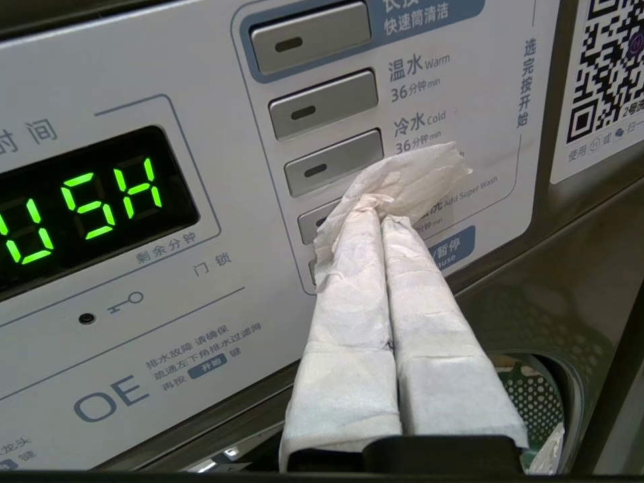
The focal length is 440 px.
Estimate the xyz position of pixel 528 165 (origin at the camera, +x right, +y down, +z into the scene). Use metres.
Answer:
(0.073, -0.027, 0.153)

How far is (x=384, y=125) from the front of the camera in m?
0.112

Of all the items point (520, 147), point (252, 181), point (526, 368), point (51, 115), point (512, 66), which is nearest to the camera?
point (51, 115)

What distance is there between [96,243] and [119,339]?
0.026m

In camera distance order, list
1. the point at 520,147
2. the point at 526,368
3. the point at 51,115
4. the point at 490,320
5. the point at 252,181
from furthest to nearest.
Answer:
the point at 526,368 > the point at 490,320 > the point at 520,147 > the point at 252,181 > the point at 51,115

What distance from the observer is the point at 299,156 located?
10.4 cm

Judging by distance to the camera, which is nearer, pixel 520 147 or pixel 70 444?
pixel 70 444

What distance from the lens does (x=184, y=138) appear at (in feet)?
0.299

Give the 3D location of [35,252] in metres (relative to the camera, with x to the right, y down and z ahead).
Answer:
(-0.058, 0.002, 0.091)

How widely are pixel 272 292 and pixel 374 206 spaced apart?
3.7 centimetres

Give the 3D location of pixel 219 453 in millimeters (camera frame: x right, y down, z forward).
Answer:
(-35, 73, 151)

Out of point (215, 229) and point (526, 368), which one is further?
point (526, 368)

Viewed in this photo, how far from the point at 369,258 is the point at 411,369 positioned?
1.20 inches

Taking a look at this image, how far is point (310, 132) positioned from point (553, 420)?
1.174 feet

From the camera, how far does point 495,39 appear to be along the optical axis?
0.382 feet

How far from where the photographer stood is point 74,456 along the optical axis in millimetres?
118

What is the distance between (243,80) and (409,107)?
45mm

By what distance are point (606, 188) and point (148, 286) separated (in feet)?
0.665

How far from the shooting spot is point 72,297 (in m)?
0.098

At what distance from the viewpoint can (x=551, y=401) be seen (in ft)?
1.079

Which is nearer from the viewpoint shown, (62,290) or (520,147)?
(62,290)

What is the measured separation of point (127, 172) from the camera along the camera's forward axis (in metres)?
0.091

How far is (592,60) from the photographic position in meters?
0.154
